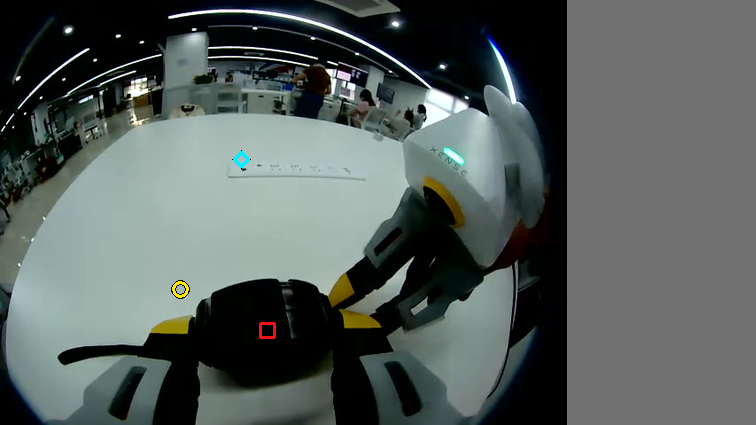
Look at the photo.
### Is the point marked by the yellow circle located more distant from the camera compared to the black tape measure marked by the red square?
yes

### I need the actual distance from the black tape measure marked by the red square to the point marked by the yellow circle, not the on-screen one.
5.0 in

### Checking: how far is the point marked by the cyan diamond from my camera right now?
14.4 in

